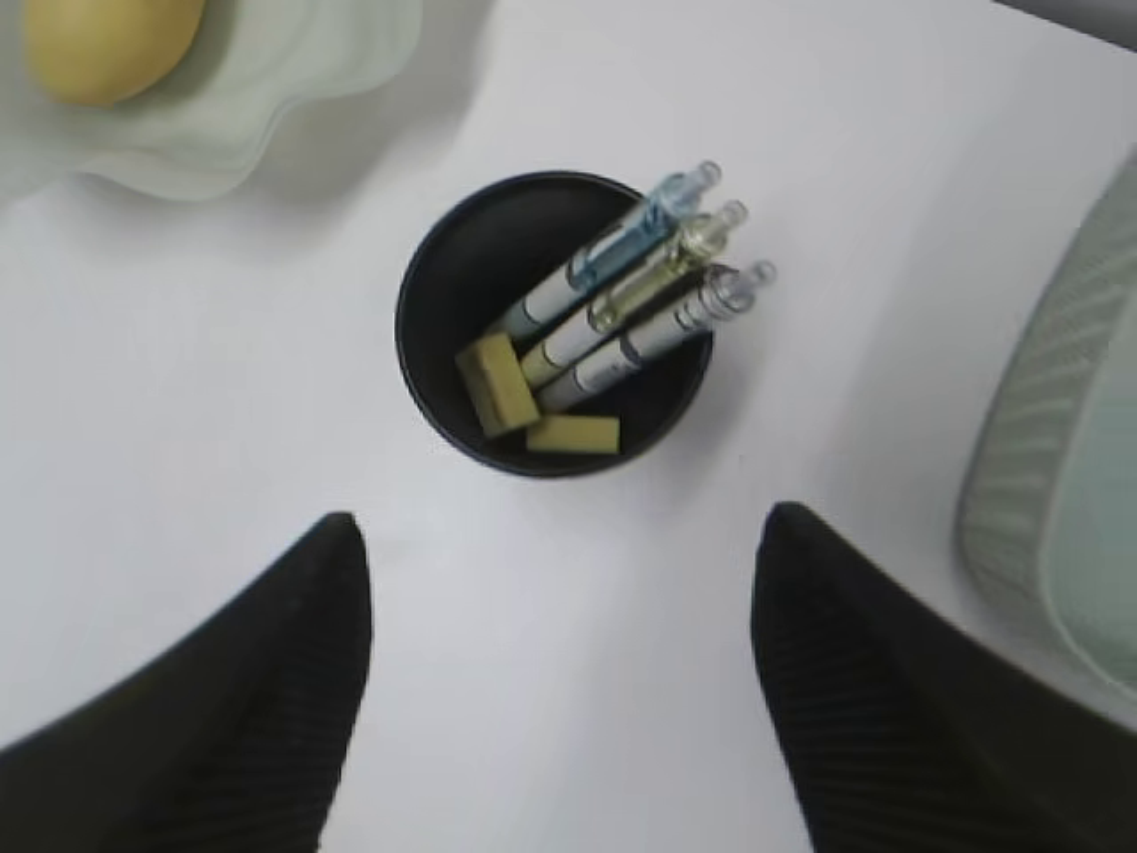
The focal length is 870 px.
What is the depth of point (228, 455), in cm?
32.4
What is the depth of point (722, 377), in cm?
31.5
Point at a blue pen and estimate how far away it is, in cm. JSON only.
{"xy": [652, 221], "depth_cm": 21.7}
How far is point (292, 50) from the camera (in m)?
0.35
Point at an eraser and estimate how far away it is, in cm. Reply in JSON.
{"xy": [558, 434], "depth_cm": 29.0}
